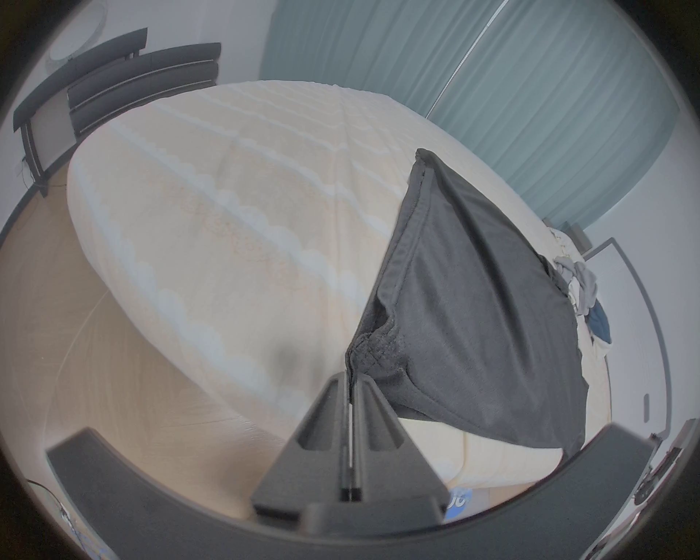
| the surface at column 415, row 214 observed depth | 18.1 centimetres |
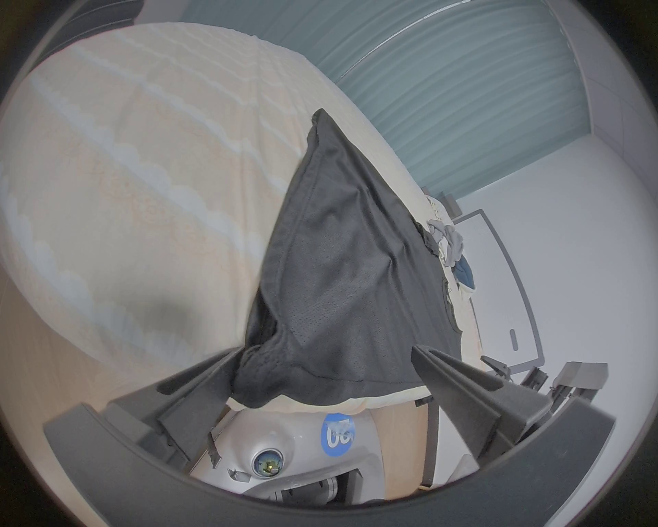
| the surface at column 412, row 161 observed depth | 148.2 centimetres |
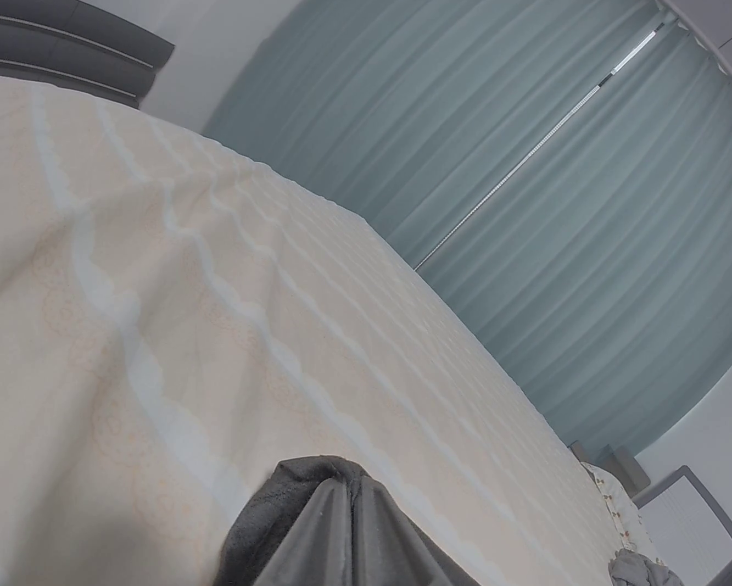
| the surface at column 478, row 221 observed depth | 130.3 centimetres |
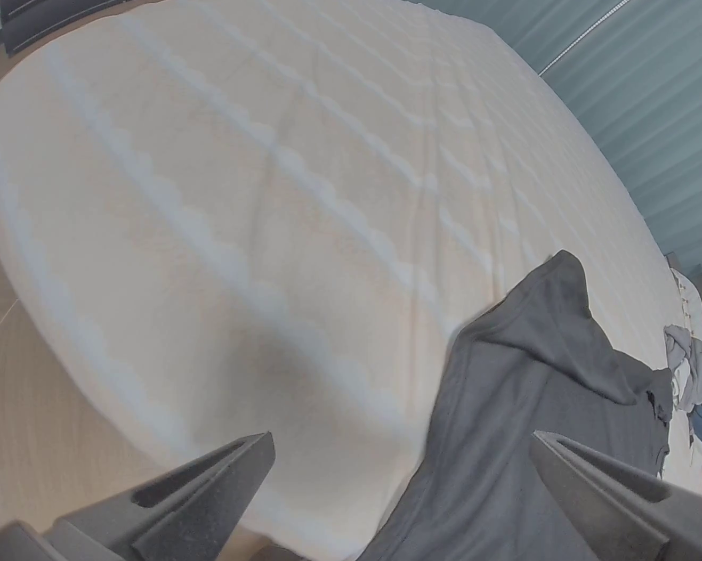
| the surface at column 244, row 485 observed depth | 7.4 centimetres |
